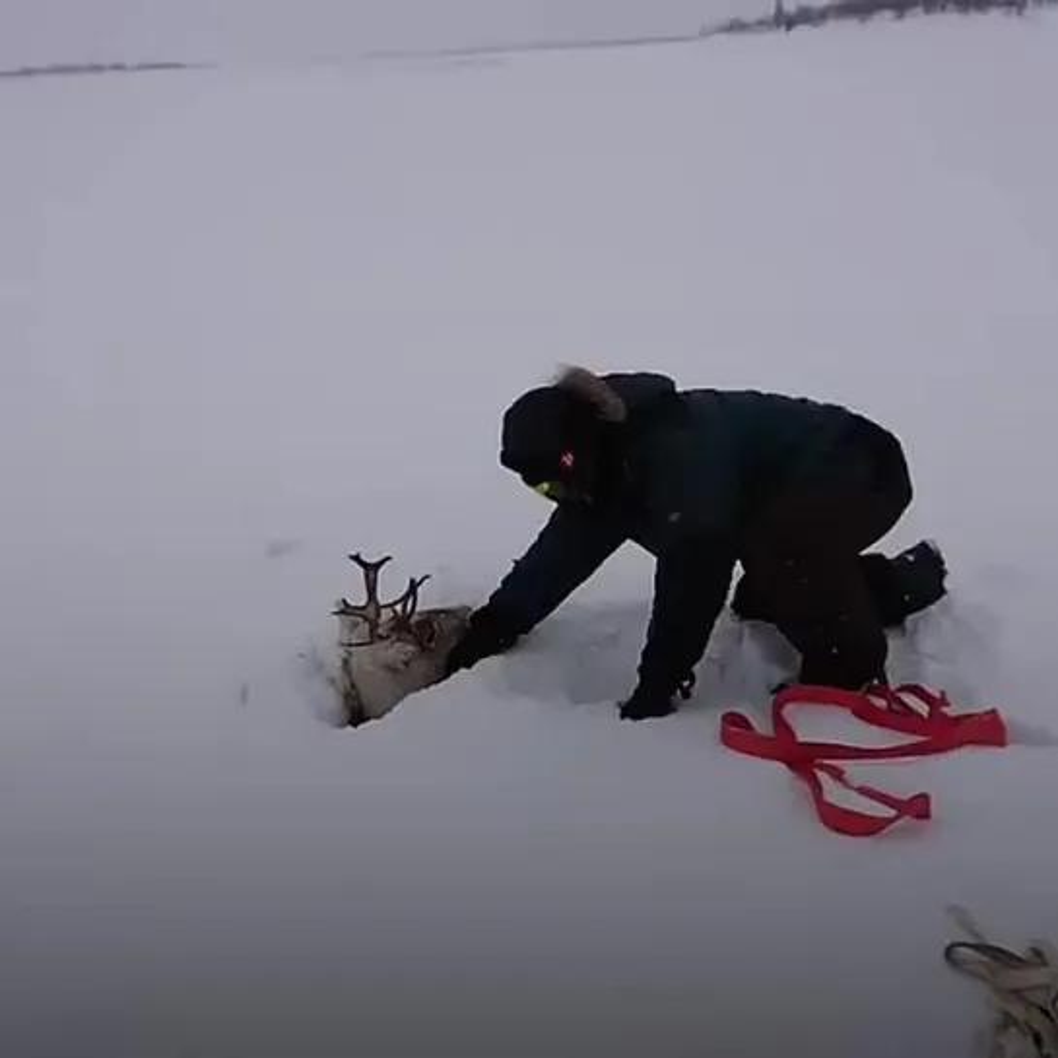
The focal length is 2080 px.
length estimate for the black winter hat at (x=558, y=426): 0.3 meters
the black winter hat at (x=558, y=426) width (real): 0.2 meters
